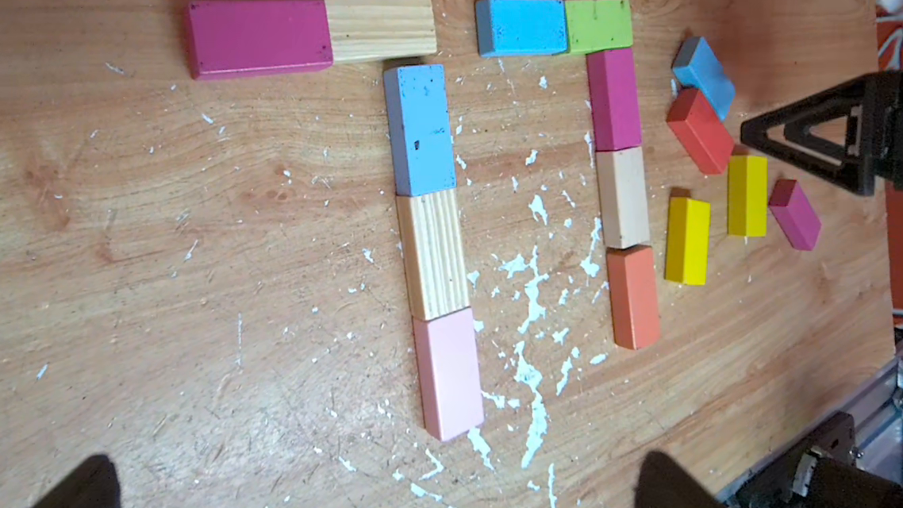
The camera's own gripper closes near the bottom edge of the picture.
* **fingertips to the magenta top block seen at <259, 39> along approach axis:** 16.4 cm
* **L/R of the magenta top block seen at <259, 39> w.r.t. gripper:** left
